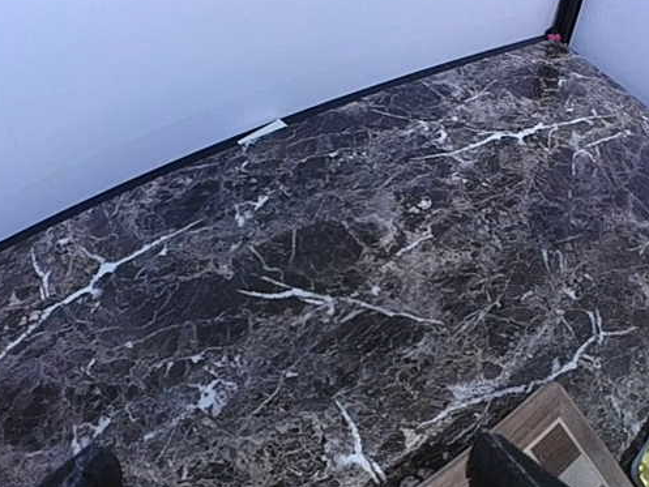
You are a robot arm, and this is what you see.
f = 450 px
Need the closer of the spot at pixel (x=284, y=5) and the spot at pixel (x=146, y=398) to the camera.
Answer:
The spot at pixel (x=146, y=398)
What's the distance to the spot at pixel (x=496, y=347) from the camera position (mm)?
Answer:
342 mm
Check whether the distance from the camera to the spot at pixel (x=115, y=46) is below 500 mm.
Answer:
Yes
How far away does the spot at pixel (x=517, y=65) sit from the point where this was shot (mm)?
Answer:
583 mm
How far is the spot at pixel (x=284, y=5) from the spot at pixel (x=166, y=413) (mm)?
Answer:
395 mm
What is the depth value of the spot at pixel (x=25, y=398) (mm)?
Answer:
306 mm
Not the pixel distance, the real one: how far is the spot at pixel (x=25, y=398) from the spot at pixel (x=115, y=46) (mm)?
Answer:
324 mm
